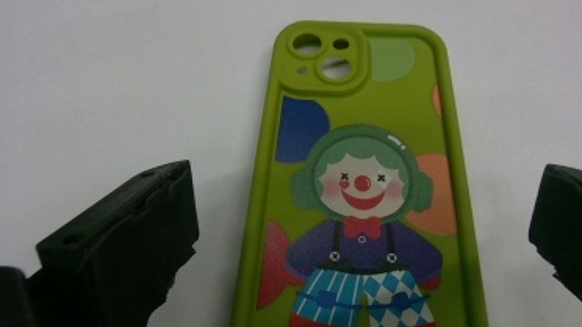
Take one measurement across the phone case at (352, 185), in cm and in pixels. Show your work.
Actual span ≈ 7.4 cm
Edges: (252, 185), (466, 187)
Span in pixels = √((466 − 252)² + (187 − 185)²) = 214 px
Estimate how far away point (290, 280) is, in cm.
10.6
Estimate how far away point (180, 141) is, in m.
0.139
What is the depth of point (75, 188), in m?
0.129
